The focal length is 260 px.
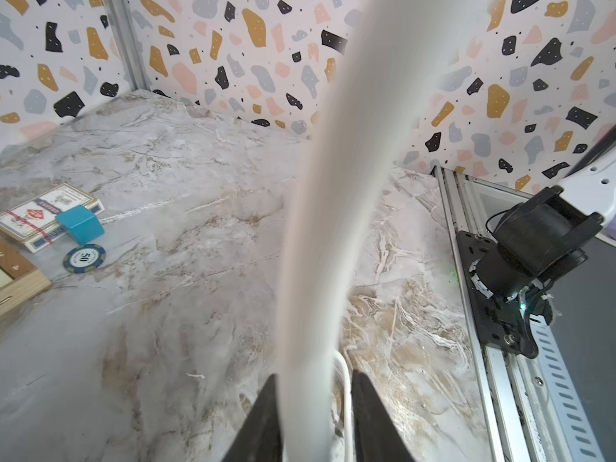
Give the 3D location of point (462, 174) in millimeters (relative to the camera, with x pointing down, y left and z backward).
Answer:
(-129, -379, -620)

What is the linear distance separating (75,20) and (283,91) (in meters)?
0.371

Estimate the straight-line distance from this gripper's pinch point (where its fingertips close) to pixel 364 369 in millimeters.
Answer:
220

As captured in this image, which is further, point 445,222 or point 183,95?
point 183,95

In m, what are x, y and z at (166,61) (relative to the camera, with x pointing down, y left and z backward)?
(-0.355, 0.313, -0.609)

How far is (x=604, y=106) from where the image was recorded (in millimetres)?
479

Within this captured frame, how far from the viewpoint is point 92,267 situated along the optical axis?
313 mm

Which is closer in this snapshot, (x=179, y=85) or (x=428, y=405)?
(x=428, y=405)

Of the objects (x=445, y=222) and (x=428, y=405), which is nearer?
(x=428, y=405)

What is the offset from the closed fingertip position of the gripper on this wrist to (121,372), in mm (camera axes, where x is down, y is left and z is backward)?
(72, 181, -157)

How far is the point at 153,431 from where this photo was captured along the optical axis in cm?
22.4

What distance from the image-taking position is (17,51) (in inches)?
16.45

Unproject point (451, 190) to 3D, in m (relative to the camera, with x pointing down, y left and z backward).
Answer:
(-0.084, -0.321, -0.563)

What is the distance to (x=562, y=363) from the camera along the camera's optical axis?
326 mm

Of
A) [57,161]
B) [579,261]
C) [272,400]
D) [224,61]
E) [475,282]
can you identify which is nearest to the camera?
[272,400]

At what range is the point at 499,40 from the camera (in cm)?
46.1

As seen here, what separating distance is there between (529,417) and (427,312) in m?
0.148

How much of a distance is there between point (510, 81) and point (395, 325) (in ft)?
1.655

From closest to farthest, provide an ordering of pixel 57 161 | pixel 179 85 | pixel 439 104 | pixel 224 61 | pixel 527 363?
pixel 527 363 < pixel 57 161 < pixel 439 104 < pixel 224 61 < pixel 179 85

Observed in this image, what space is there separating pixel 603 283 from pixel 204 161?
2.487 ft

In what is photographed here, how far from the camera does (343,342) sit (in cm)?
30.0

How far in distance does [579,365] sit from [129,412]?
1.760ft

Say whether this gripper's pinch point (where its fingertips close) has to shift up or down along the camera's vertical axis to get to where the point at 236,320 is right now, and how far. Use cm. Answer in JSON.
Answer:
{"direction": "down", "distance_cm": 4.3}

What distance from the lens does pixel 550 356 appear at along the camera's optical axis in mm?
330

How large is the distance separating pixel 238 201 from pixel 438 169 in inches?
18.59

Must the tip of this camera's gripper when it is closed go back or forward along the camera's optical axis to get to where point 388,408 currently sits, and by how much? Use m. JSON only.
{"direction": "forward", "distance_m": 0.169}

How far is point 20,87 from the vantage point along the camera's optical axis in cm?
43.0
